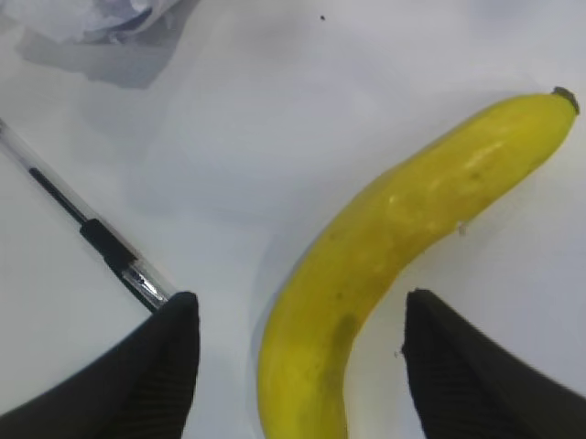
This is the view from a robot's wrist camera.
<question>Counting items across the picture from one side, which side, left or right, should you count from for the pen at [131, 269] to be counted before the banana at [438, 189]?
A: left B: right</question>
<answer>A</answer>
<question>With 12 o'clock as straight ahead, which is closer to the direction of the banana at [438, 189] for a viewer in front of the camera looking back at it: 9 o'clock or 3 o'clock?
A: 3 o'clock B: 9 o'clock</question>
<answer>B</answer>
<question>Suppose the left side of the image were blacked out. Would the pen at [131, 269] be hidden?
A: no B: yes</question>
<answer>B</answer>
